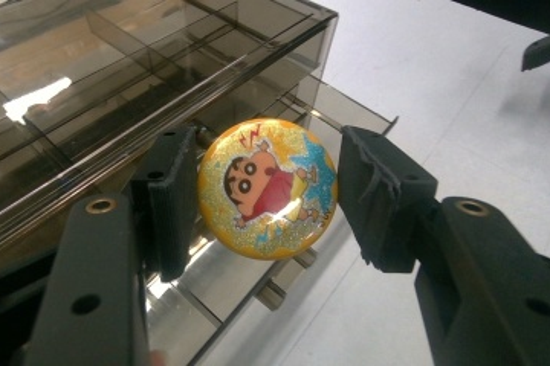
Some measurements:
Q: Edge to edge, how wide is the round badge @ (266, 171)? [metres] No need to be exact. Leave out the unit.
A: 0.04
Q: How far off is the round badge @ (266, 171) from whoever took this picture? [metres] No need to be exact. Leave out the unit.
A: 0.09
